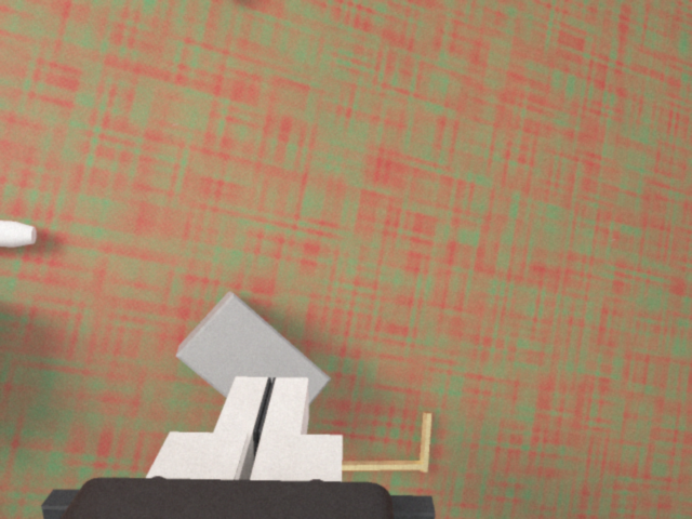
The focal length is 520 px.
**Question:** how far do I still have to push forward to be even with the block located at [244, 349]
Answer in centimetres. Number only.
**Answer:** 4.1

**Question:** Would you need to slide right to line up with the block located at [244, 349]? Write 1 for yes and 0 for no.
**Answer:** 0

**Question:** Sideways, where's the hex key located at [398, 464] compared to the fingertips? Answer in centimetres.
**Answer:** right 4.9

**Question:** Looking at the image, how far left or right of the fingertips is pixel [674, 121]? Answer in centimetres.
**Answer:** right 21.9

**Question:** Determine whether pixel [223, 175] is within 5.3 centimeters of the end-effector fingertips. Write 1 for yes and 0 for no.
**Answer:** 0

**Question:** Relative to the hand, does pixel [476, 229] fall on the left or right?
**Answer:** right

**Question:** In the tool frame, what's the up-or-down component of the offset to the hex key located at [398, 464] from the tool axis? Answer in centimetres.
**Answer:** down 8.0

